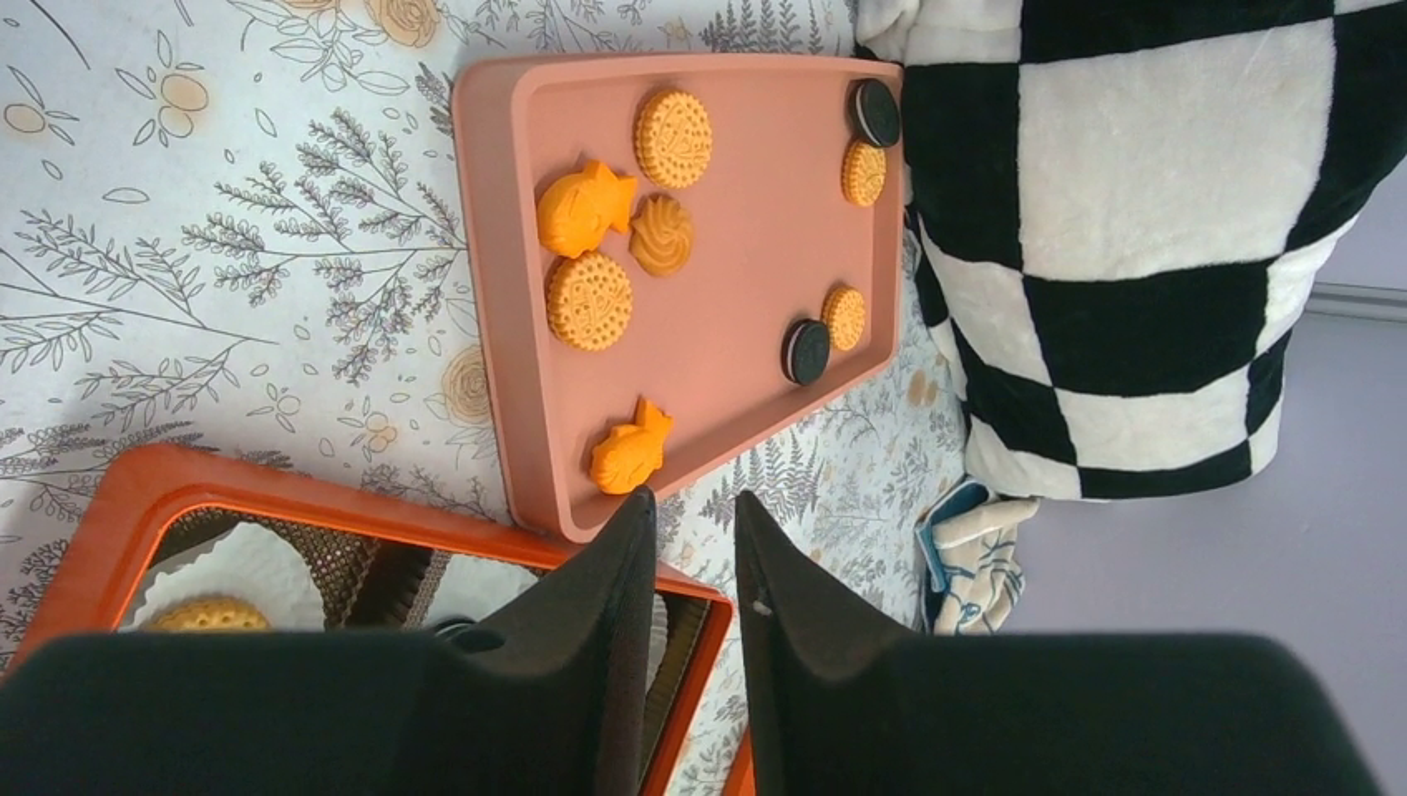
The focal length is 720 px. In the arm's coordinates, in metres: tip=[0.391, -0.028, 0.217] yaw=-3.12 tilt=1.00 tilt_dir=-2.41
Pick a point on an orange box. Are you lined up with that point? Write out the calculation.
Orange box: pixel (168, 481)
Where the gripper would land, going straight down: (298, 353)
Offset right in the picture ~ -0.057 m
Offset up in the picture ~ -0.025 m
Picture right, in the arm's axes = (cos(yaw), sin(yaw)) = (cos(-3.12), sin(-3.12)) = (-1.000, -0.022)
Picture up, in the arm's axes = (-sin(yaw), cos(yaw)) = (0.022, -1.000)
Move = offset right * picture right + offset up * picture up = -0.057 * (-1.000, -0.022) + (-0.025) * (0.022, -1.000) = (0.056, 0.026) m
Target = tip + move = (0.391, -0.028) + (0.056, 0.026) = (0.447, -0.002) m
Distance to move = sqrt(0.056**2 + 0.026**2) = 0.062 m
Lined up (within 0.02 m)? 0.062 >= 0.02, so no
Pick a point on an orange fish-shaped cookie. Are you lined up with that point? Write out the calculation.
Orange fish-shaped cookie: pixel (583, 206)
Where the gripper would land, going straight down: (298, 353)
Offset right in the picture ~ 0.115 m
Offset up in the picture ~ 0.056 m
Picture right, in the arm's axes = (cos(yaw), sin(yaw)) = (cos(-3.12), sin(-3.12)) = (-1.000, -0.022)
Picture up, in the arm's axes = (-sin(yaw), cos(yaw)) = (0.022, -1.000)
Move = offset right * picture right + offset up * picture up = 0.115 * (-1.000, -0.022) + 0.056 * (0.022, -1.000) = (-0.114, -0.059) m
Target = tip + move = (0.391, -0.028) + (-0.114, -0.059) = (0.277, -0.087) m
Distance to move = sqrt((-0.114)**2 + (-0.059)**2) = 0.128 m
Lined up (within 0.02 m)? 0.128 >= 0.02, so no
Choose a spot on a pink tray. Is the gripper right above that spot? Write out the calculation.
Pink tray: pixel (788, 241)
Where the gripper would land, going straight down: (298, 353)
Offset right in the picture ~ 0.301 m
Offset up in the picture ~ 0.031 m
Picture right, in the arm's axes = (cos(yaw), sin(yaw)) = (cos(-3.12), sin(-3.12)) = (-1.000, -0.022)
Picture up, in the arm's axes = (-sin(yaw), cos(yaw)) = (0.022, -1.000)
Move = offset right * picture right + offset up * picture up = 0.301 * (-1.000, -0.022) + 0.031 * (0.022, -1.000) = (-0.300, -0.038) m
Target = tip + move = (0.391, -0.028) + (-0.300, -0.038) = (0.091, -0.066) m
Distance to move = sqrt((-0.300)**2 + (-0.038)**2) = 0.302 m
Lined up (within 0.02 m)? 0.302 >= 0.02, so no
